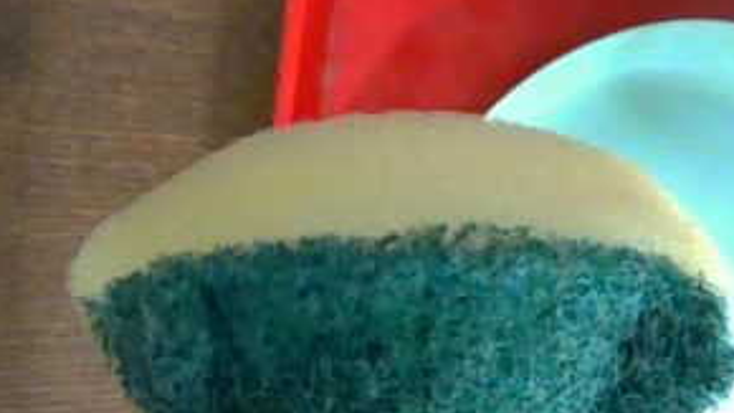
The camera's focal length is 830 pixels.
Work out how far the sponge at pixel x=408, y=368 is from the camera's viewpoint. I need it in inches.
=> 2.6 inches
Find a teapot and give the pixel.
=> can't see any teapot
